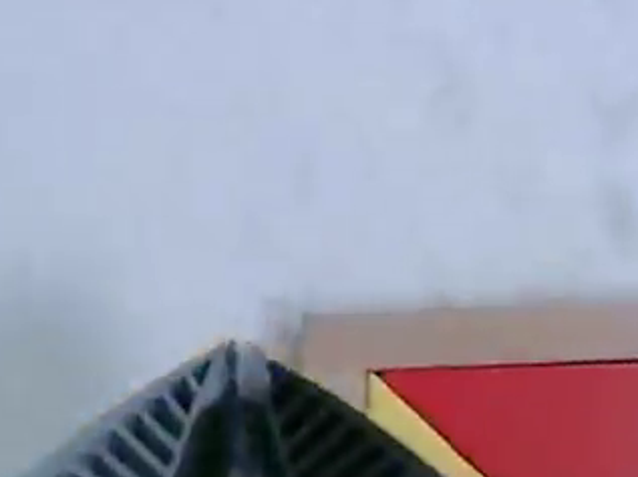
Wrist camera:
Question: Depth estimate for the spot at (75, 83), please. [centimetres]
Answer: about 16.6 cm

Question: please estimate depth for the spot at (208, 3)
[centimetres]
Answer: about 16.9 cm

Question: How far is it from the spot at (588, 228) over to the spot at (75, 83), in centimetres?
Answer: about 9.7 cm

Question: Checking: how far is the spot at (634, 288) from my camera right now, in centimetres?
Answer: about 16.4 cm

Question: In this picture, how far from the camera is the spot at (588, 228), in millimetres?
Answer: about 165 mm

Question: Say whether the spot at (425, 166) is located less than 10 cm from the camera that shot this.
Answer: no

